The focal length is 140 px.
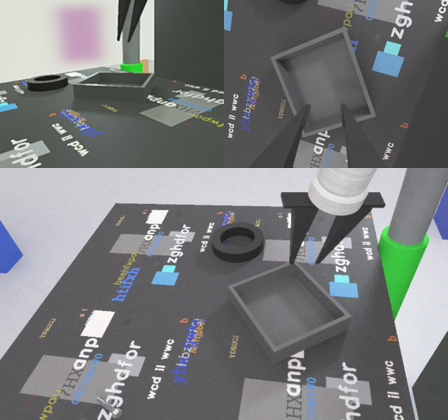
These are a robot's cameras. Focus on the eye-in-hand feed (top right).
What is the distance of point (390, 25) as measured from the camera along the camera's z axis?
0.25 m

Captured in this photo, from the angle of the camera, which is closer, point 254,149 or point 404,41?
point 404,41

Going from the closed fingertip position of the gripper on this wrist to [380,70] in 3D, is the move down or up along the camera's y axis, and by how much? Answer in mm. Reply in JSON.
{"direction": "up", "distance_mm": 50}

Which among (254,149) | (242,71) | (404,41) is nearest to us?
(404,41)

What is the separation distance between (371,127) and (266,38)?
28.0 cm

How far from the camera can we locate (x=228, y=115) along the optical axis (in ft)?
1.04

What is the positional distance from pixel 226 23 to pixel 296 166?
348 mm

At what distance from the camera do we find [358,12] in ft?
0.82

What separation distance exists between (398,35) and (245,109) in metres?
0.36

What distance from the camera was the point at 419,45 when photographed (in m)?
0.25

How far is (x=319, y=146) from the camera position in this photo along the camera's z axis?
302 mm

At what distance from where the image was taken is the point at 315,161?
0.31m

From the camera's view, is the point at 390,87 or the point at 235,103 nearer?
the point at 390,87

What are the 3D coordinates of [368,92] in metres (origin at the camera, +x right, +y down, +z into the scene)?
(0.065, 0.017, 0.271)

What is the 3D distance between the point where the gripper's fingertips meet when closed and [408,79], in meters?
0.18

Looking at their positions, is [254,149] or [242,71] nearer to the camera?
[242,71]

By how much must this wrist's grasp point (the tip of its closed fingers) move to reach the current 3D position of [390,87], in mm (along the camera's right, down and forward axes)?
(118, -18, 105)

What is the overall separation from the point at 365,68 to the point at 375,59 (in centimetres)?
2.4

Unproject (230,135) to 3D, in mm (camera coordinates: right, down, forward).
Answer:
(-252, 122, 325)

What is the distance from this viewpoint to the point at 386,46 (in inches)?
10.00

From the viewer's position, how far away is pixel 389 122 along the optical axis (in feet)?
0.90

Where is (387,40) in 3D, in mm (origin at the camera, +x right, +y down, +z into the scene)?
(95, -81, 252)

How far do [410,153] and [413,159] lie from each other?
5.1 cm

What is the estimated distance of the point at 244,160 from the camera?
13.04 inches

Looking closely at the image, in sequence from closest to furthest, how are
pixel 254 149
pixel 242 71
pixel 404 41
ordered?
pixel 404 41 < pixel 242 71 < pixel 254 149

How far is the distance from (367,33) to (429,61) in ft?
0.41

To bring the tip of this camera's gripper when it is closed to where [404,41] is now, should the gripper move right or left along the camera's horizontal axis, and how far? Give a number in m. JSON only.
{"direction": "right", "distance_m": 0.137}
